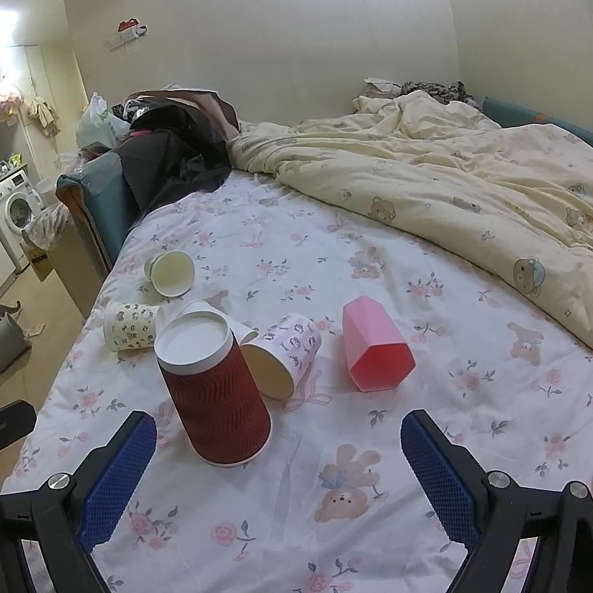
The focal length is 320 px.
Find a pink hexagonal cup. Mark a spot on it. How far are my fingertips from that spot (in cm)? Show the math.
Where the fingertips would meet: at (280, 413), depth ≈ 12.9 cm
Pink hexagonal cup: at (379, 358), depth ≈ 28.6 cm
Ahead = object depth − fingertip depth = 28.6 − 12.9 = 15.7 cm
Right of the fingertips ≈ 9.2 cm
Down from the fingertips ≈ -0.6 cm
Distance = √(ahead² + right² + down²) = √(15.7² + 9.2² + (-0.6)²) = 18.2 cm
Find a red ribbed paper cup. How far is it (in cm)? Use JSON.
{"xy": [222, 412], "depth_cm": 23.6}
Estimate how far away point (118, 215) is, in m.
0.627
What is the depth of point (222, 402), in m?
0.231
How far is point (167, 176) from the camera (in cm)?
90.7
